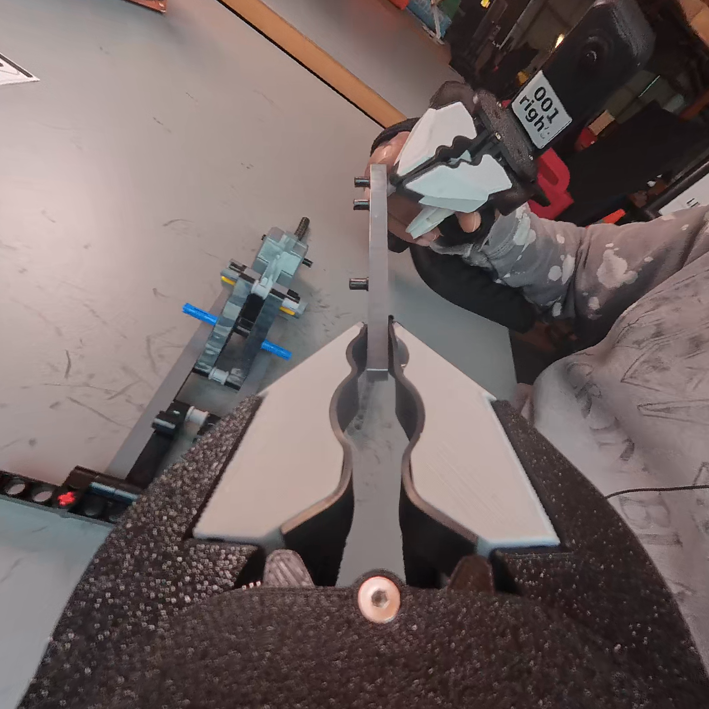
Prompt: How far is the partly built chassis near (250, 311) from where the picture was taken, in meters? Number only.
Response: 0.202

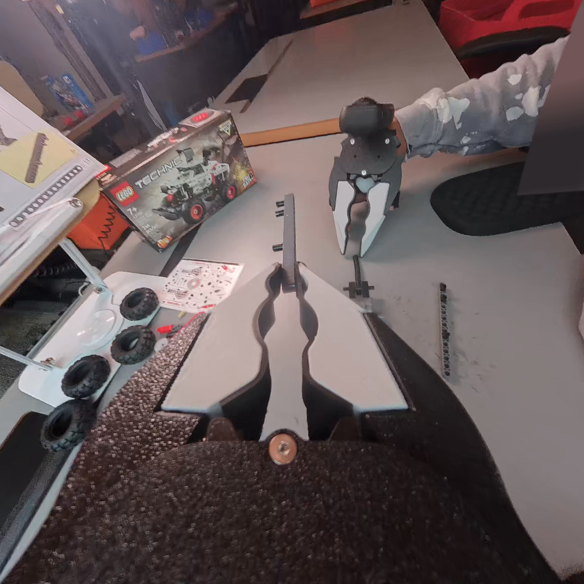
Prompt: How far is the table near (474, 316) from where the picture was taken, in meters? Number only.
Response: 0.282

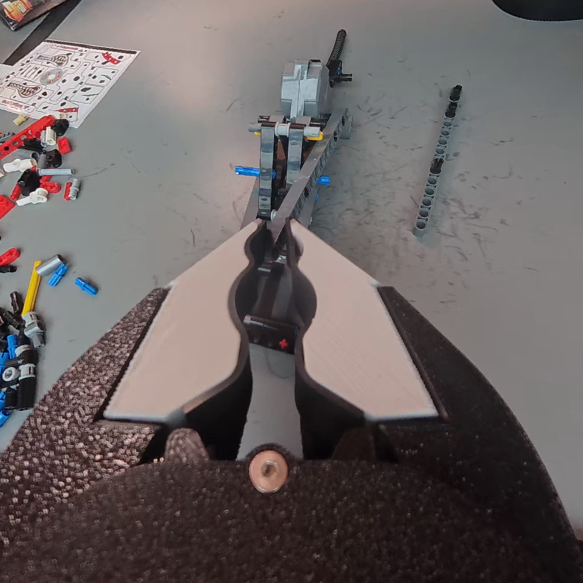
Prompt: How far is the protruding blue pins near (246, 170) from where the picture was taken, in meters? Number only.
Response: 0.185

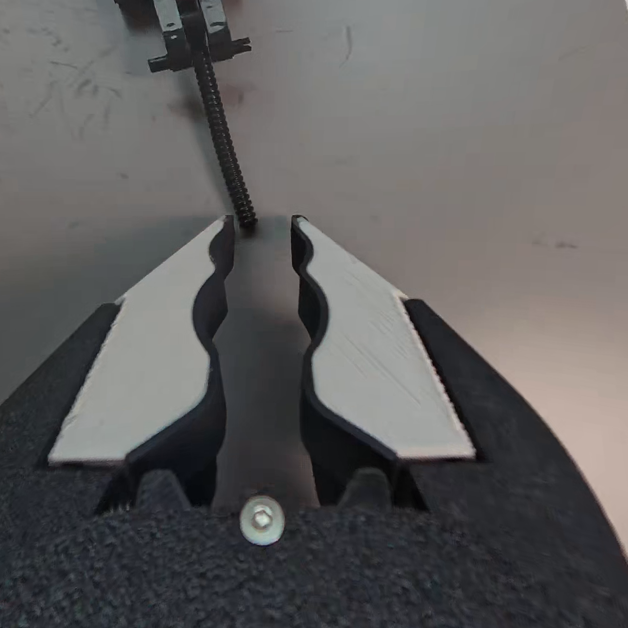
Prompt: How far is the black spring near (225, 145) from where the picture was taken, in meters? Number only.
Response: 0.144

